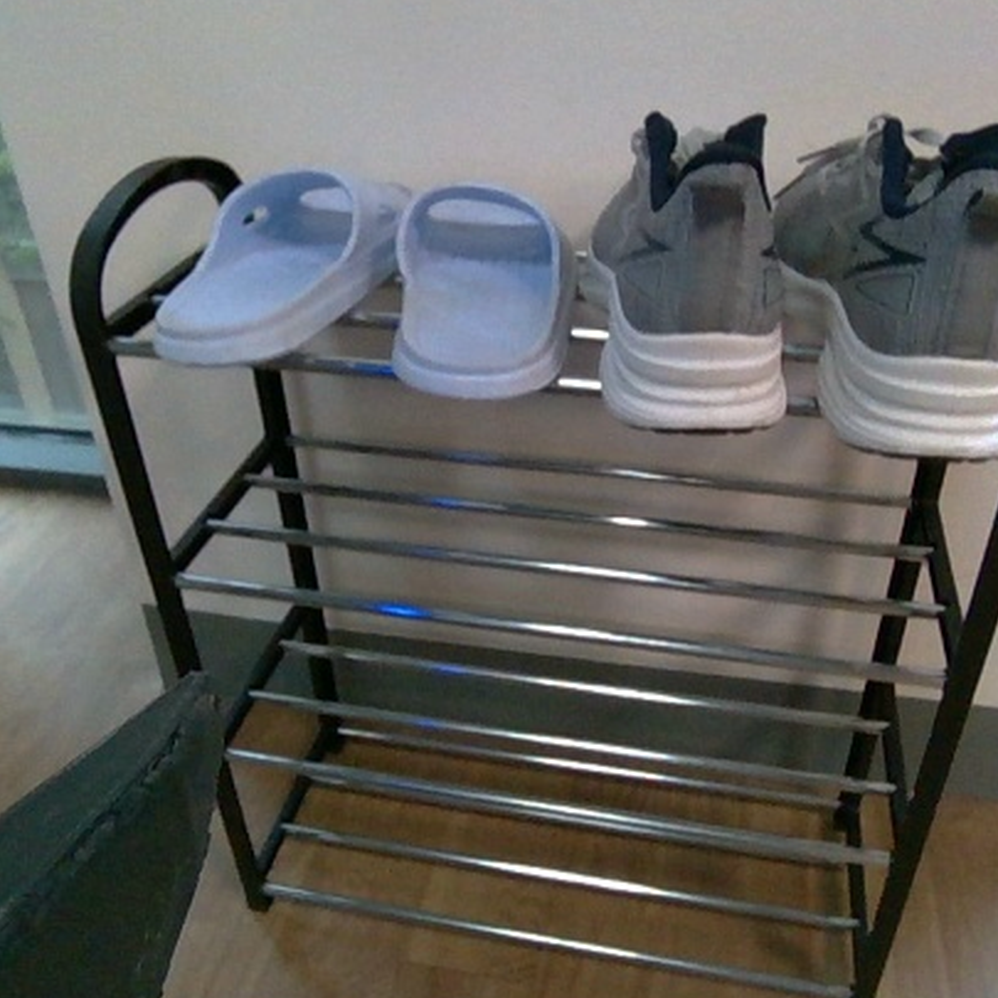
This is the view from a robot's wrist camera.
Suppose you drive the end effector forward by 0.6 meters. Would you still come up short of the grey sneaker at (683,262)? nope
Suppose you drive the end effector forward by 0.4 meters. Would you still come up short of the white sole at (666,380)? nope
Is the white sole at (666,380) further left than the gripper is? nope
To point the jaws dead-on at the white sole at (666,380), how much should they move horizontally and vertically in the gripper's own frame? 0.041 meters right and 0.103 meters down
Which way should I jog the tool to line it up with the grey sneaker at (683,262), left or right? right
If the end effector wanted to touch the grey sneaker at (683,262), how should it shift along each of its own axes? 0.046 meters right, 0.053 meters down and 0.324 meters forward
